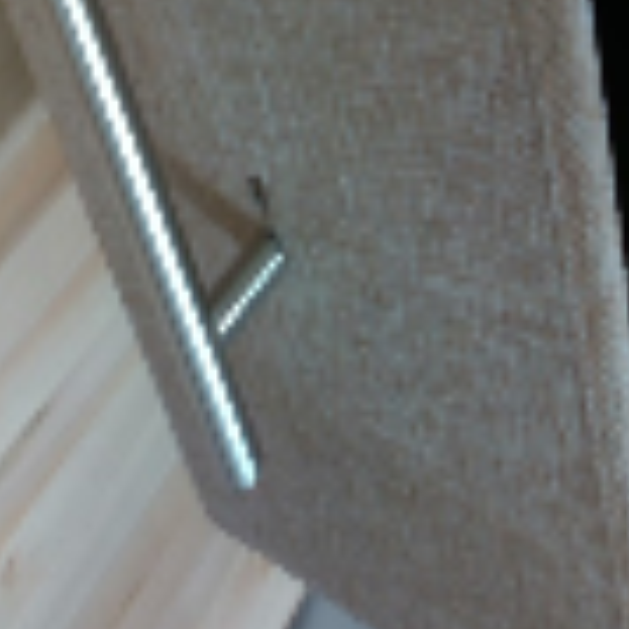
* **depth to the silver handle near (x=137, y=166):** 19.6 cm
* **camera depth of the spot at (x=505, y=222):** 16.9 cm
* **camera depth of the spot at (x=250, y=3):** 19.0 cm
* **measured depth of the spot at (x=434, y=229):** 18.4 cm
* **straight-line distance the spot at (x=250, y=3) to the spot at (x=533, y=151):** 6.9 cm
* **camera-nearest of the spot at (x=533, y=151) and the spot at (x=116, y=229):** the spot at (x=533, y=151)
